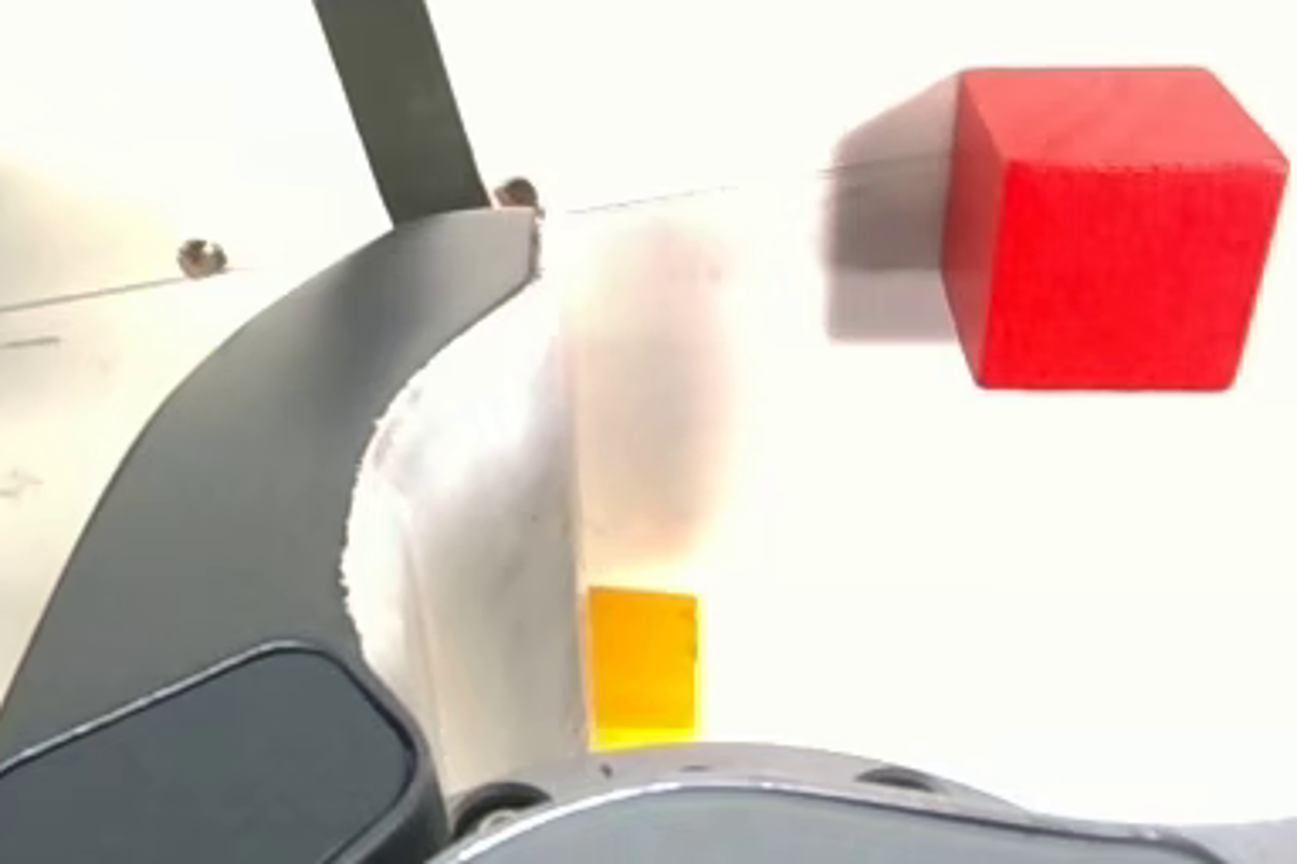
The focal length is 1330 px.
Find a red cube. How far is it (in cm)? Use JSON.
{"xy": [1112, 188], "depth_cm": 19.1}
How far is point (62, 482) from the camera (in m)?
0.30
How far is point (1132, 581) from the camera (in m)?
0.28
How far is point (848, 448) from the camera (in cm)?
27.2
